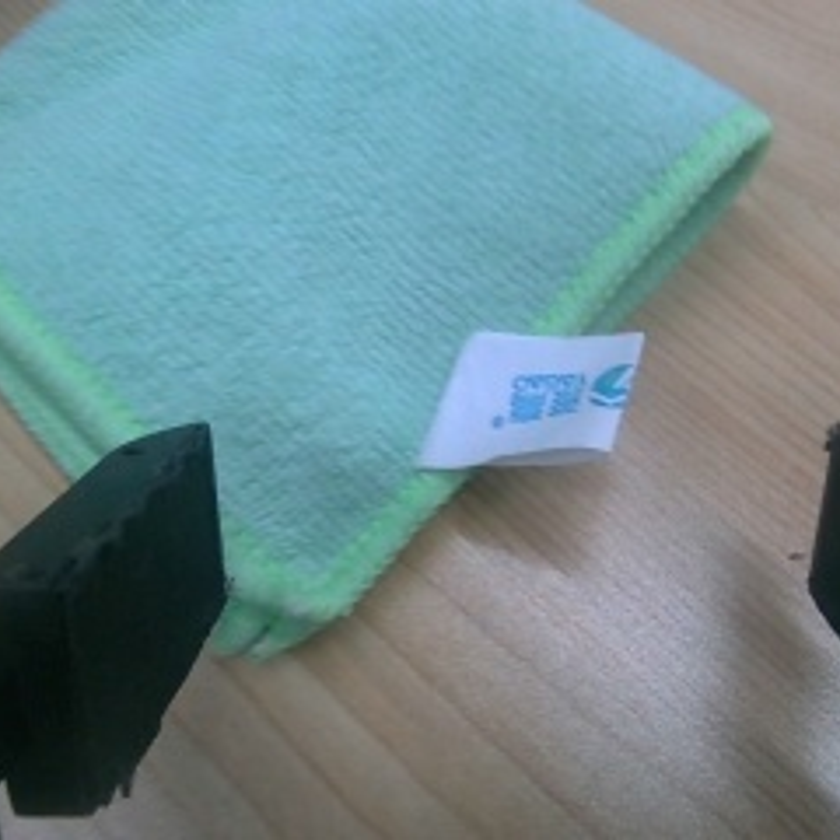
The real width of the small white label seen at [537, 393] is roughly 1.9 centimeters.
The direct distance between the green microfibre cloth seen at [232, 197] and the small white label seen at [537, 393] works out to 6.6 centimeters.
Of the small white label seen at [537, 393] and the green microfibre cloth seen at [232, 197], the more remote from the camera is the green microfibre cloth.
